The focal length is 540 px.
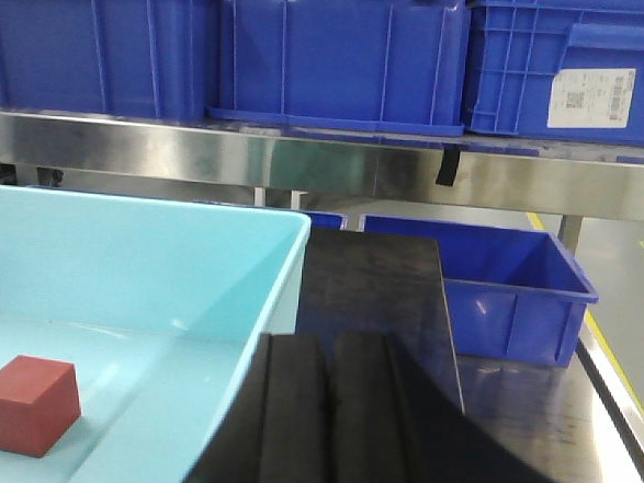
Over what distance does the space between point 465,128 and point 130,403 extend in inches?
21.97

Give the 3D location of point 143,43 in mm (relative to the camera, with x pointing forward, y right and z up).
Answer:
(618, -204, 227)

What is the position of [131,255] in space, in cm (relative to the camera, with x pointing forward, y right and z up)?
(37.5, -13.1, -1.0)

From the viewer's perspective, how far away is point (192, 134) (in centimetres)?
57.1

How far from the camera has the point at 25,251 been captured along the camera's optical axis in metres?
0.384

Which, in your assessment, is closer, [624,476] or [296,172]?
[296,172]

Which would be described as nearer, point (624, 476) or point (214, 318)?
point (214, 318)

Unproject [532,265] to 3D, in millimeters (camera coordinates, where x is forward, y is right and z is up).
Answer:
(1268, 490, -56)

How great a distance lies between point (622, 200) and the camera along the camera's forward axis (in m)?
0.536

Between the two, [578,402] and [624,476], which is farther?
[578,402]

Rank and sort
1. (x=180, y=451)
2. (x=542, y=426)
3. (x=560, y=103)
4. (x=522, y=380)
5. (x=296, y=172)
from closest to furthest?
(x=180, y=451) → (x=296, y=172) → (x=560, y=103) → (x=542, y=426) → (x=522, y=380)

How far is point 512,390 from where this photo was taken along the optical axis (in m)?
1.010

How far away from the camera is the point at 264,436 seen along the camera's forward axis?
0.273ft

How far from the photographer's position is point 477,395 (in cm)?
100.0

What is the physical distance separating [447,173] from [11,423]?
1.387 ft

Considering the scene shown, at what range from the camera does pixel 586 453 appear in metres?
0.875

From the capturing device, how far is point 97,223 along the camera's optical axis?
1.214ft

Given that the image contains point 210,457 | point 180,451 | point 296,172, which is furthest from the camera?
point 296,172

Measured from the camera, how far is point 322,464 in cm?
7.7

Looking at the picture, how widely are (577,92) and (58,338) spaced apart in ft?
2.109

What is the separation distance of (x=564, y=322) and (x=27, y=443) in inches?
38.26

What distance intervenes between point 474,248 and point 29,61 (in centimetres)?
99.0

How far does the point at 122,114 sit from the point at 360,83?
0.300m
